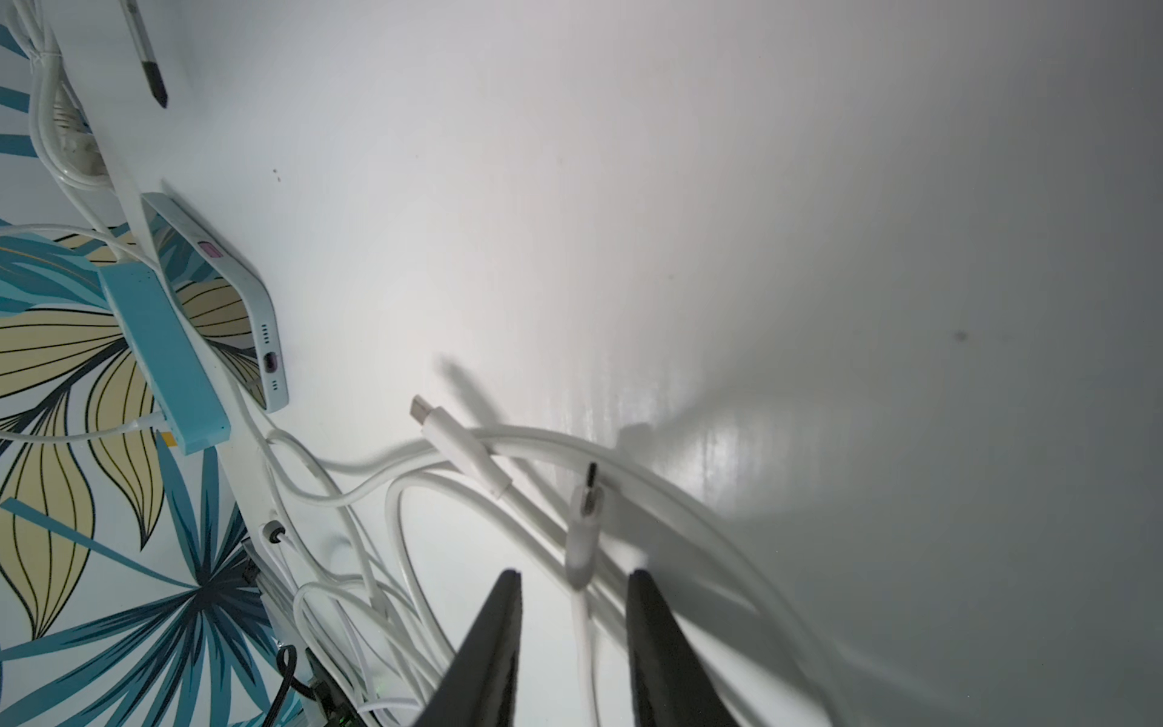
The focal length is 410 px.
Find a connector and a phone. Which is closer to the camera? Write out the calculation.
Connector: pixel (583, 534), depth ≈ 9.1 cm
Phone: pixel (224, 301), depth ≈ 20.9 cm
Compare the depths: 9.1 < 20.9
Closer to the camera: connector
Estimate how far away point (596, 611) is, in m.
0.11
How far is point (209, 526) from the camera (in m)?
0.50
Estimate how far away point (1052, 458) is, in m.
0.05
